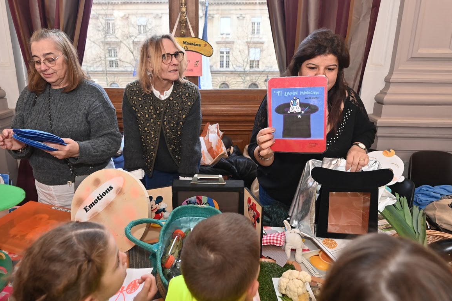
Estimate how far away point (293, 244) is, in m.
1.119
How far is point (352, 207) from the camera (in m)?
1.214
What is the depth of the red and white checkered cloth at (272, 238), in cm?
115.1
